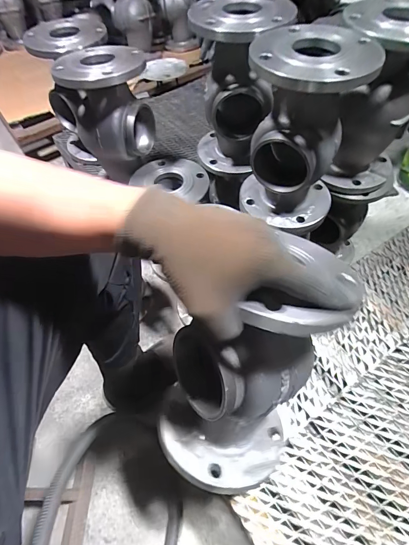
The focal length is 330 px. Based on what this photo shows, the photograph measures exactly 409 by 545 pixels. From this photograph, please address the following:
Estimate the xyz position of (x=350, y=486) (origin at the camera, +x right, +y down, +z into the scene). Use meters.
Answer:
(0.206, 0.302, 0.465)

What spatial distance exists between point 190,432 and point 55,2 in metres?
1.74

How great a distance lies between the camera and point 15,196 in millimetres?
262

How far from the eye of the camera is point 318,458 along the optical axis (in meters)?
0.48

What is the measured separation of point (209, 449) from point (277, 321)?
25.3 cm

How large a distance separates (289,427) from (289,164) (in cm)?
47.0

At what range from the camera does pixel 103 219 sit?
0.25 metres

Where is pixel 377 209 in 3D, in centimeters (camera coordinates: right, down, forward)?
(55.1, -20.1, 104.8)

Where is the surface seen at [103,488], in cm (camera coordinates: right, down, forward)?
(-19.8, 42.2, 64.3)

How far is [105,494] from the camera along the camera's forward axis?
0.64 meters

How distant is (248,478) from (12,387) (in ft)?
0.98

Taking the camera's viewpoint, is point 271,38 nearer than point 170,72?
Yes

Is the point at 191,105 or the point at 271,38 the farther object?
the point at 191,105

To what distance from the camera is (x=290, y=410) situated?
1.709 feet

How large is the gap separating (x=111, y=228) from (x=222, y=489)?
0.34 m

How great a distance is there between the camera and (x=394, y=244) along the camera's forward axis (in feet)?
2.31

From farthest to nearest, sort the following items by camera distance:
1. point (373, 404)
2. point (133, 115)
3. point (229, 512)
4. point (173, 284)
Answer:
1. point (133, 115)
2. point (229, 512)
3. point (373, 404)
4. point (173, 284)

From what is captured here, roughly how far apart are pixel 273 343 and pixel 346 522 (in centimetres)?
30.4

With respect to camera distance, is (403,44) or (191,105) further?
(191,105)

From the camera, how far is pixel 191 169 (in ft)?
2.50

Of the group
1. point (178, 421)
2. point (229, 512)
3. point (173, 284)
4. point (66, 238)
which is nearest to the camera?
point (173, 284)

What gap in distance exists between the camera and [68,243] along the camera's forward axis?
28.2 centimetres

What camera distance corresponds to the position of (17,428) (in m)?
0.37
